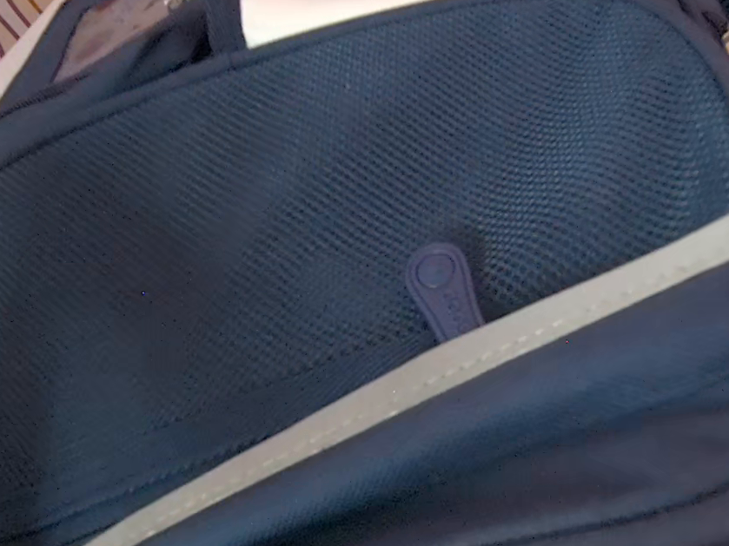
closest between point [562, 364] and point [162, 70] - point [562, 364]
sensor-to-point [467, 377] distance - 9.8 cm
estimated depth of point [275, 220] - 14.9 cm
